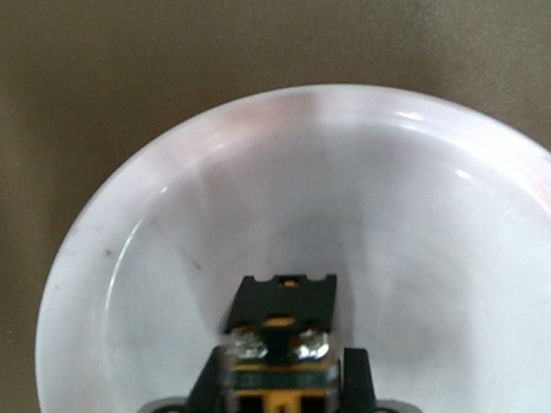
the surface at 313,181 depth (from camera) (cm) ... 15.1
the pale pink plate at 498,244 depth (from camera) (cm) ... 14.6
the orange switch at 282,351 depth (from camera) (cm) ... 13.0
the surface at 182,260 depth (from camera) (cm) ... 16.6
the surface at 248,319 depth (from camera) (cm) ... 13.4
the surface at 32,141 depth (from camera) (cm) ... 16.8
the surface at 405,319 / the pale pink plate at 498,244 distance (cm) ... 3.7
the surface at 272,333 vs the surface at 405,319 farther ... surface at 405,319
